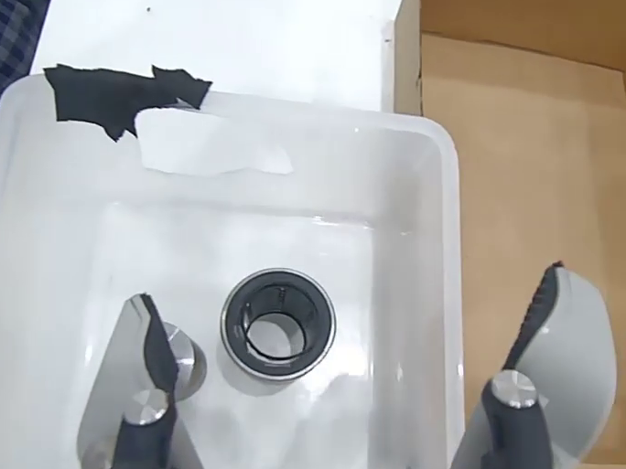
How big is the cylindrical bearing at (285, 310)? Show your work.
Real span: about 5.0 cm
Edge pixels: (246, 370), (308, 277)
Span in the image = sqrt((308 - 246)^2 + (370 - 277)^2) = 112 px
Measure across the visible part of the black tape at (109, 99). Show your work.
Real span: about 6.4 cm
Edge pixels: (55, 102), (201, 105)
Span in the image = sqrt((201 - 55)^2 + (105 - 102)^2) = 146 px
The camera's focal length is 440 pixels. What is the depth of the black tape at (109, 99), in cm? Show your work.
Depth = focal length * real span / span in the image = 440 * 6.4 / 146 = 19.3 cm
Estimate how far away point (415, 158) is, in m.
0.221
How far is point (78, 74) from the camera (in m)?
0.178
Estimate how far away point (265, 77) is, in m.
0.313
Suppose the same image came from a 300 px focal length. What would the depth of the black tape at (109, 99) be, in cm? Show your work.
Depth = focal length * real span / span in the image = 300 * 6.4 / 146 = 13.2 cm
